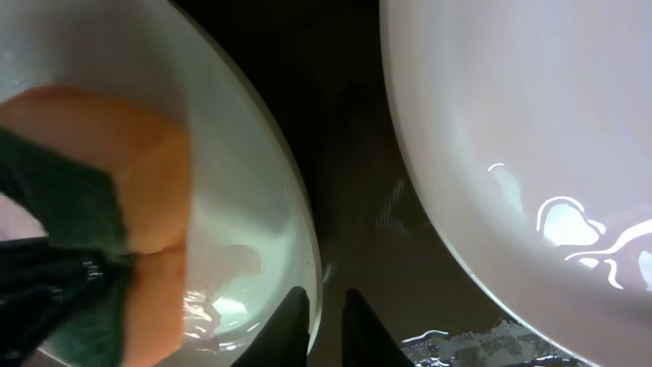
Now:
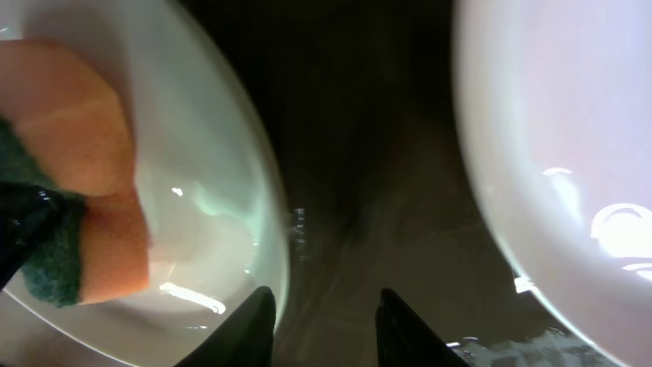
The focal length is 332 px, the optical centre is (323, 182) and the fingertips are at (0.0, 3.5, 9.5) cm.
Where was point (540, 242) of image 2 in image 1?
[486, 236]
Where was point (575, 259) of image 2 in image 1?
[520, 251]
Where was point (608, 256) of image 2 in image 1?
[552, 246]
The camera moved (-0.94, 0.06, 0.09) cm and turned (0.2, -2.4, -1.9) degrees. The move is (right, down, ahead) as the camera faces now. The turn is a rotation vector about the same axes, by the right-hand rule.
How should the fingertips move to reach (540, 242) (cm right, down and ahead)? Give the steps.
Match in image 1: (486, 236)
Lens distortion: small
Corrected for the turn = (486, 236) rotated by (-0.2, 2.4, 1.9) degrees = (502, 244)
Disparity in x = 502 − 540 = -38 px
Pixels from centre = 502 − 323 = 179 px
Depth = (focal length × move right − pixels from centre × move ahead) / disparity = (332 × (-0.94) − 179 × 0.09) / (-38) = (-312.08 − 16.11) / (-38) = -328.19 / (-38) = 8.6 cm
Right of the camera = (x − centre x) × depth / focal length = (540 − 323) × 8.6 / 332 = 5.6 cm
Down from the camera = (y − centre y) × depth / focal length = (242 − 182) × 8.6 / 332 = 1.6 cm
From the fingertips = (right, down, depth) − fingertips = (5.6, 1.6, 8.6) − (0.0, 3.5, 9.5) = (5.6, -1.9, -0.9) cm
Between the fingers? no
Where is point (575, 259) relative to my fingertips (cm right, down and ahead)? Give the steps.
Match in image 1: (520, 251)
Lens distortion: small
Corrected for the turn = (520, 251) rotated by (-0.2, 2.4, 1.9) degrees = (537, 261)
Disparity in x = 537 − 575 = -38 px
Pixels from centre = 537 − 323 = 214 px
Depth = (focal length × move right − pixels from centre × move ahead) / disparity = (332 × (-0.94) − 214 × 0.09) / (-38) = (-312.08 − 19.26) / (-38) = -331.34 / (-38) = 8.7 cm
Right of the camera = (x − centre x) × depth / focal length = (575 − 323) × 8.7 / 332 = 6.6 cm
Down from the camera = (y − centre y) × depth / focal length = (259 − 182) × 8.7 / 332 = 2.0 cm
From the fingertips = (right, down, depth) − fingertips = (6.6, 2.0, 8.7) − (0.0, 3.5, 9.5) = (6.6, -1.5, -0.8) cm
Between the fingers? no
